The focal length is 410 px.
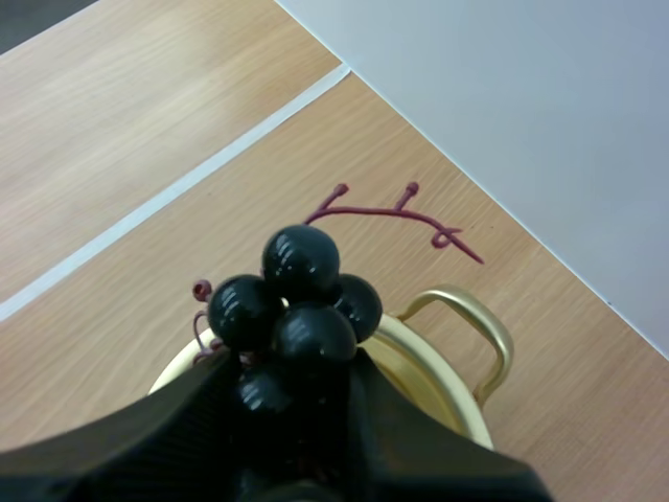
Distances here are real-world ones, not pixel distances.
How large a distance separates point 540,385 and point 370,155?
19.5 cm

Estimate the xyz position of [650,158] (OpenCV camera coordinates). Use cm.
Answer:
(13.5, -4.2, 17.2)

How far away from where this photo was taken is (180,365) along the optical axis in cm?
18.8

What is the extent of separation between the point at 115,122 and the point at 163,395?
0.321 metres

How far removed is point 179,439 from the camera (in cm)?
7.3

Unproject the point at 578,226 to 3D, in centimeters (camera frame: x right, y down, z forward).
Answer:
(14.2, -1.7, 23.7)

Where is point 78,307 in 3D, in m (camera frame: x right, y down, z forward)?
(-0.179, 0.037, 0.279)

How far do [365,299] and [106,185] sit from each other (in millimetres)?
281

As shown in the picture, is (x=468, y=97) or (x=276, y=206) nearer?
(x=468, y=97)

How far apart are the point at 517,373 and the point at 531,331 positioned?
2.9 cm

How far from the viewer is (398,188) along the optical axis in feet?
0.976

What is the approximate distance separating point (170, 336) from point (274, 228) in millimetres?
101

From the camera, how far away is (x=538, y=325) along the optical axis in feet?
0.846

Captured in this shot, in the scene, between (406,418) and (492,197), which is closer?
(406,418)

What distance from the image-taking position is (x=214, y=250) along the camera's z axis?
28.9cm

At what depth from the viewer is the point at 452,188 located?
0.295 m

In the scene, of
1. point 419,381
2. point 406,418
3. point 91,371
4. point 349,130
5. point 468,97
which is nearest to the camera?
point 406,418

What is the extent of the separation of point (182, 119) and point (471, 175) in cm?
23.4

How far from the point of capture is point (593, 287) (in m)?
0.261

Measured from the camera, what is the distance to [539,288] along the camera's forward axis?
0.266 metres

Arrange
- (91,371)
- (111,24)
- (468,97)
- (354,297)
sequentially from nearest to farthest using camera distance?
(354,297) → (468,97) → (91,371) → (111,24)

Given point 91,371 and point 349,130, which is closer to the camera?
point 91,371

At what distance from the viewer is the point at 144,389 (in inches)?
10.13
